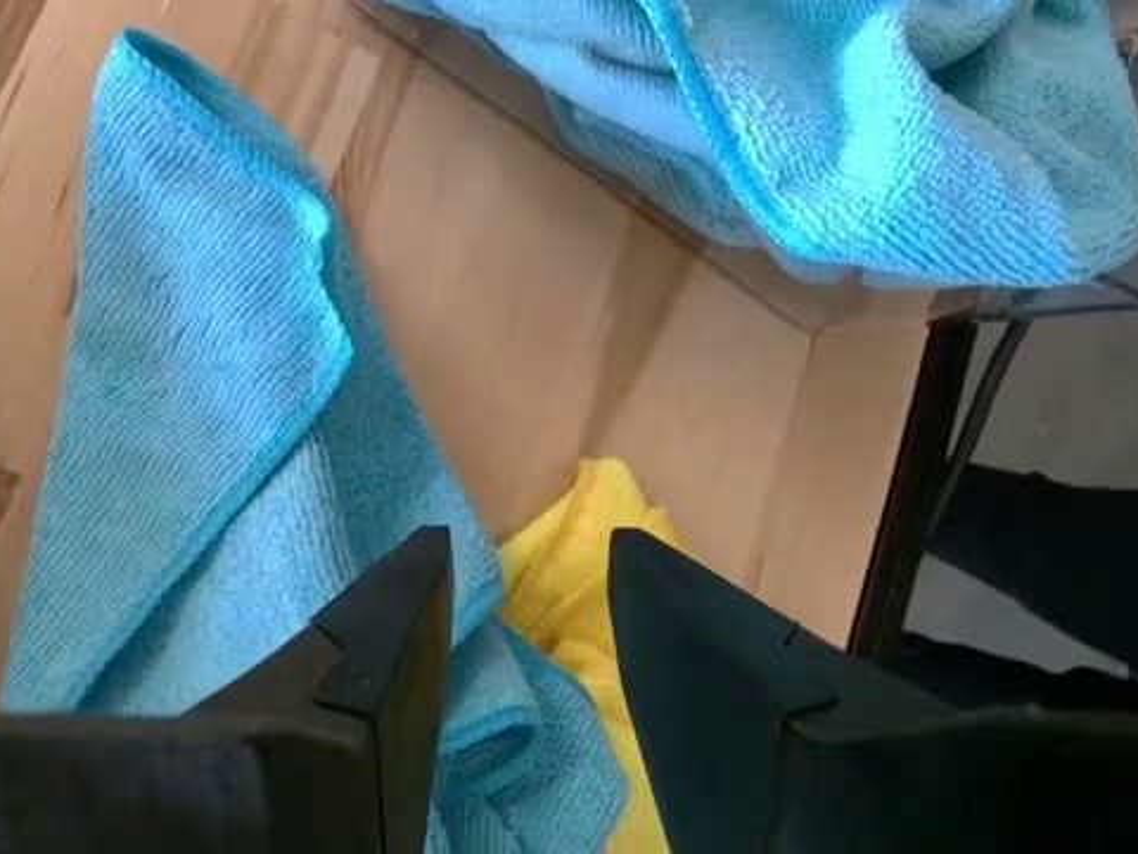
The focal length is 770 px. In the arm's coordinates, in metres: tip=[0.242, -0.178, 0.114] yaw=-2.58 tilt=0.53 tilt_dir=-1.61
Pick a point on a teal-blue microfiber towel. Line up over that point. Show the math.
Teal-blue microfiber towel: pixel (245, 475)
Spot straight below the gripper: (375, 534)
Gap right in the picture ~ -0.038 m
Gap up in the picture ~ 0.016 m
Picture right, in the arm's axes = (cos(yaw), sin(yaw)) = (cos(-2.58), sin(-2.58)) = (-0.846, -0.533)
Picture up, in the arm's axes = (-sin(yaw), cos(yaw)) = (0.533, -0.846)
Move = gap right * picture right + gap up * picture up = -0.038 * (-0.846, -0.533) + 0.016 * (0.533, -0.846) = (0.041, 0.007) m
New position = tip + move = (0.242, -0.178) + (0.041, 0.007) = (0.283, -0.171) m
Length of the move = sqrt(0.041**2 + 0.007**2) = 0.042 m
Lined up before moving (within 0.02 m)? 0.042 >= 0.02, so no
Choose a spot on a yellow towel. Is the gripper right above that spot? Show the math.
Yellow towel: pixel (555, 613)
Spot straight below the gripper: (375, 534)
Gap right in the picture ~ 0.052 m
Gap up in the picture ~ -0.024 m
Picture right, in the arm's axes = (cos(yaw), sin(yaw)) = (cos(-2.58), sin(-2.58)) = (-0.846, -0.533)
Picture up, in the arm's axes = (-sin(yaw), cos(yaw)) = (0.533, -0.846)
Move = gap right * picture right + gap up * picture up = 0.052 * (-0.846, -0.533) + (-0.024) * (0.533, -0.846) = (-0.057, -0.007) m
New position = tip + move = (0.242, -0.178) + (-0.057, -0.007) = (0.185, -0.185) m
Length of the move = sqrt((-0.057)**2 + (-0.007)**2) = 0.057 m
Lined up (within 0.02 m)? 0.057 >= 0.02, so no
